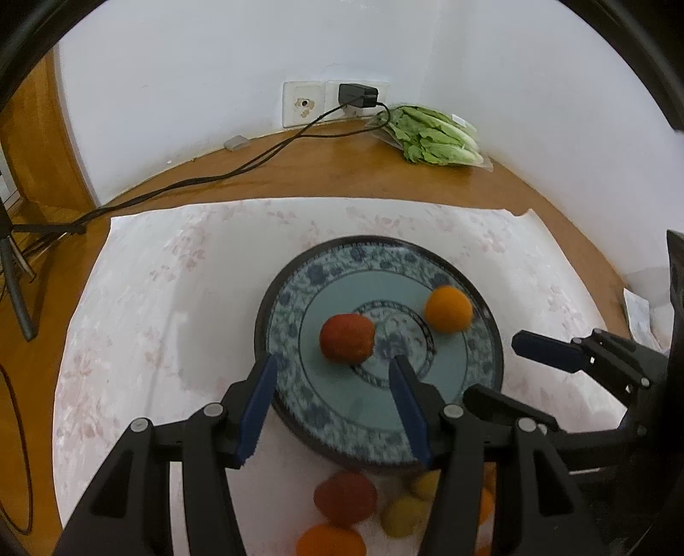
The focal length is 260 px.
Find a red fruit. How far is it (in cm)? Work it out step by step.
Position in the image: (347, 336)
Endpoints: (319, 338), (374, 338)
Size in the image = 374 - 319 = 55 px
True size ≈ 3.2 cm
Depth = focal length × true size / size in the image = 260 × 3.2 / 55 = 15.1 cm
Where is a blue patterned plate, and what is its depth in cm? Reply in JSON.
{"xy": [340, 408], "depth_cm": 14.6}
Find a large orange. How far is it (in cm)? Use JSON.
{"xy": [447, 307], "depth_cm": 16.6}
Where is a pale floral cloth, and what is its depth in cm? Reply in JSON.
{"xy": [160, 336], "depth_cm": 15.9}
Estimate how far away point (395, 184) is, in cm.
32.1
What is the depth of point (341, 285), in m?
0.198
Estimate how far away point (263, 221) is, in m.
0.239
